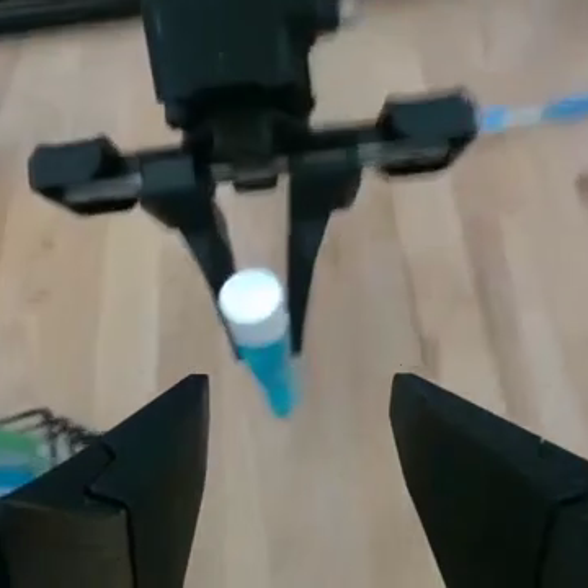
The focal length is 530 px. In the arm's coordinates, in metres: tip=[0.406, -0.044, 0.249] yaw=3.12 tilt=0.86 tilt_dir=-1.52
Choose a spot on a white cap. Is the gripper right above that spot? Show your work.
White cap: at (253, 311)
Spot straight below the gripper: (304, 527)
Gap right in the image ≈ -0.013 m
Gap up in the image ≈ 0.049 m
Image right, in the arm's axes = (cos(yaw), sin(yaw)) = (cos(3.12), sin(3.12)) = (-1.000, 0.022)
Image up, in the arm's axes = (-sin(yaw), cos(yaw)) = (-0.022, -1.000)
Move = gap right × image right + gap up × image up = -0.013 × (-1.000, 0.022) + 0.049 × (-0.022, -1.000) = (0.012, -0.049) m
Target = tip + move = (0.406, -0.044) + (0.012, -0.049) = (0.418, -0.093) m
Distance to move = √(0.012² + (-0.049)²) = 0.050 m
Lined up (within 0.02 m)? 0.050 ≥ 0.02, so no
